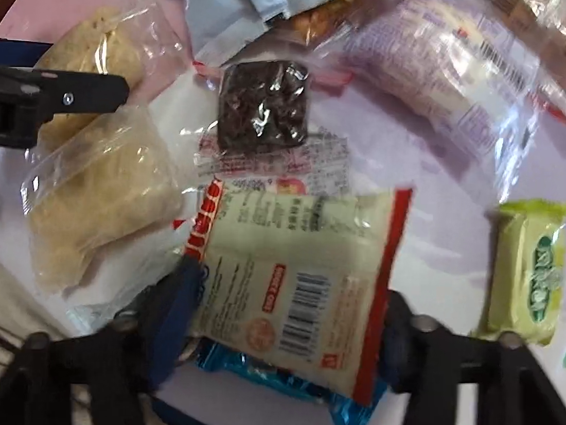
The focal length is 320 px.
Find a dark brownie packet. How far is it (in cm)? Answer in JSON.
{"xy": [264, 98], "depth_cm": 13.0}
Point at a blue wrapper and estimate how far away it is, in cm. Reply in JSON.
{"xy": [350, 416], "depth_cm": 8.6}
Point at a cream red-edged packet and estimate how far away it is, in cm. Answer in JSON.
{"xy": [264, 242], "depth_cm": 10.7}
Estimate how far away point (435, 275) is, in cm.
11.9
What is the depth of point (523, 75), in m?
0.103
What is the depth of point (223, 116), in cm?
13.4
